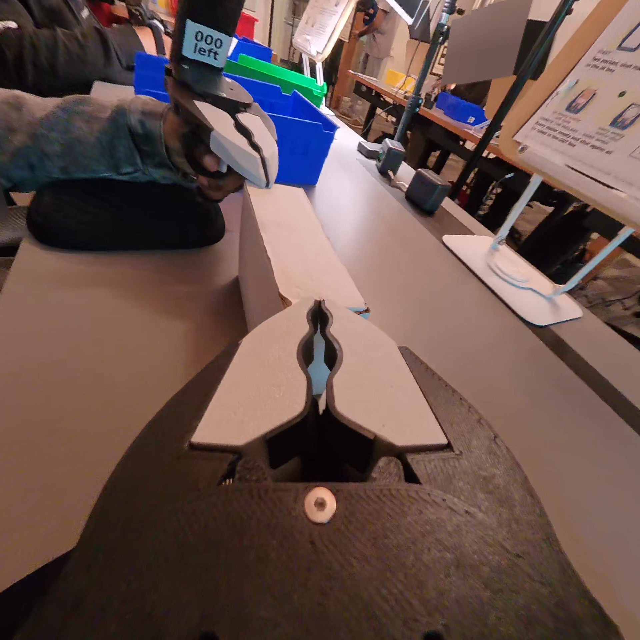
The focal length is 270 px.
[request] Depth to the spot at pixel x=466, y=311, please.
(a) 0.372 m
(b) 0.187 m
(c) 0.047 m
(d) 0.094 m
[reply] a
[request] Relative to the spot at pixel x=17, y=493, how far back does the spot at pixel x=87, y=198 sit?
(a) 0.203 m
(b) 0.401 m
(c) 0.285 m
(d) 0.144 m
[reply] d
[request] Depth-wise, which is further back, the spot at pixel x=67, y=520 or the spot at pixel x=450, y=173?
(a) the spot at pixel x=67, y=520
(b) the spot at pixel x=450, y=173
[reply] b
